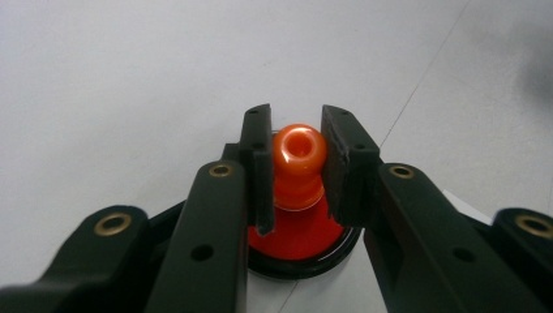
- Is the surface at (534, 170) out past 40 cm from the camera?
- no
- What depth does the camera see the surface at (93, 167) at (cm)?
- Around 12.8 cm.
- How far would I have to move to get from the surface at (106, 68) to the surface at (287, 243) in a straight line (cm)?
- Close to 14.0 cm.
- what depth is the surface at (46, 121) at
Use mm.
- The surface at (46, 121) sits about 137 mm away.
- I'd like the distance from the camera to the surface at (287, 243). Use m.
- About 0.112 m.
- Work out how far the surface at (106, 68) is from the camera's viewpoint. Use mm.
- Roughly 160 mm.
